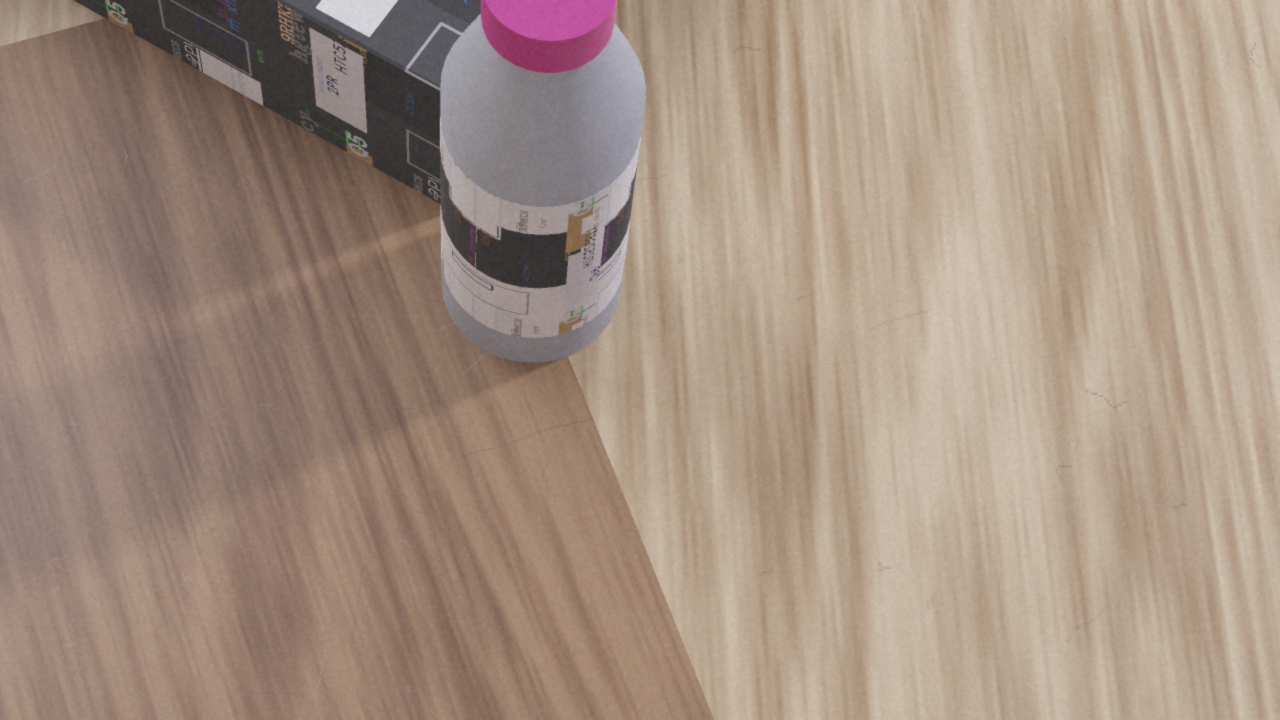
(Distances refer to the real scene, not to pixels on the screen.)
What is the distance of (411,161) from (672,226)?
73 millimetres

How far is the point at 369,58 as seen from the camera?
64.6 cm

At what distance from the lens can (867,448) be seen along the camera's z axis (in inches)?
26.36

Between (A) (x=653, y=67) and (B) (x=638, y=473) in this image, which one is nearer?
(B) (x=638, y=473)

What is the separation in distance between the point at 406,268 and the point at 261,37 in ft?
0.236

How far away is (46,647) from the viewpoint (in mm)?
630

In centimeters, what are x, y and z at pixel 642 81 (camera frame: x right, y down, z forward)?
(0.1, -6.5, 59.5)

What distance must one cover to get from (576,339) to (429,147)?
0.208 ft

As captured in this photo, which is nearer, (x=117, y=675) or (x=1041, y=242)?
(x=117, y=675)

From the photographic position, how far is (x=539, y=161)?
58.2 centimetres

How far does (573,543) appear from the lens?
25.66 inches

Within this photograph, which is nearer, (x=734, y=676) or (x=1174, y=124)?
(x=734, y=676)

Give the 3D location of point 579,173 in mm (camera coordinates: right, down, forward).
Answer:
(-14, -43, 587)

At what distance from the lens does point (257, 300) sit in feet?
2.218

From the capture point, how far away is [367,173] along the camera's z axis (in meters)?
0.695

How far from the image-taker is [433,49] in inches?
25.34

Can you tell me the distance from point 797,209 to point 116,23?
19.7cm
